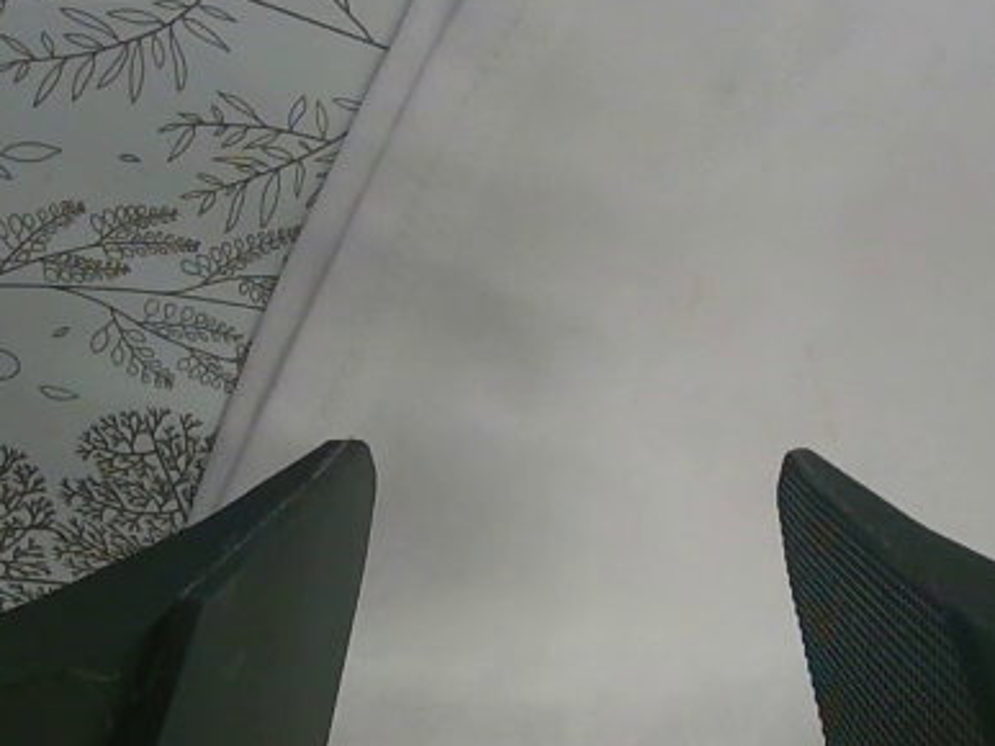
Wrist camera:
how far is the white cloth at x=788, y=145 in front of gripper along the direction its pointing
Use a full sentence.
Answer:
Along the gripper's pointing direction, the white cloth at x=788, y=145 lies ahead of the fingertips by 79 mm.
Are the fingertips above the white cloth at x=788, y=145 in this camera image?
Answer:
No.
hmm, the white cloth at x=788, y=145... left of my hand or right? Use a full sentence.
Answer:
Relative to the end effector, the white cloth at x=788, y=145 falls on the right.
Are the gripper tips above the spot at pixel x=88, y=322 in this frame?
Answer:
No.
